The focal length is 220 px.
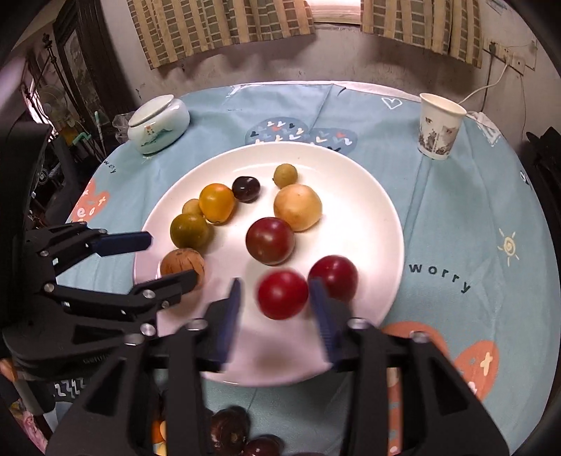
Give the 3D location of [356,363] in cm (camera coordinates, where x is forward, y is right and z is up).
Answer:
(5.8, 2.6, -4.5)

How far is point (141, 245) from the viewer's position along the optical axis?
163mm

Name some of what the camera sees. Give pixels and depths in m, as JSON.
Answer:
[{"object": "red tomato", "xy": [282, 294], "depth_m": 0.111}]

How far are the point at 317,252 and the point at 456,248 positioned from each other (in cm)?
15.0

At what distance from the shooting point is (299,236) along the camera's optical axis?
0.203m

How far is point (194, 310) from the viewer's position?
17.5cm

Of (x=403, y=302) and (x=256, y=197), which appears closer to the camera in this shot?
(x=403, y=302)

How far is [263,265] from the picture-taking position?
19.3 cm

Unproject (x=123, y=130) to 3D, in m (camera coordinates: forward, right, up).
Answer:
(0.813, -0.795, 0.511)

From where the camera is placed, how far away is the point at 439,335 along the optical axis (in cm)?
12.7

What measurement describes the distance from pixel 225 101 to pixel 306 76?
577 millimetres

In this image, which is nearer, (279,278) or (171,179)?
(279,278)

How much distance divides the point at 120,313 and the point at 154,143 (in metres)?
0.359

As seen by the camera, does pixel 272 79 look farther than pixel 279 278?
Yes

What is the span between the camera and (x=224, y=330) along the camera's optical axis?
2.93 inches

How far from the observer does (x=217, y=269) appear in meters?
0.198

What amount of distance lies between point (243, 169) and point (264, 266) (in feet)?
0.419

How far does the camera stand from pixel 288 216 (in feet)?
0.625
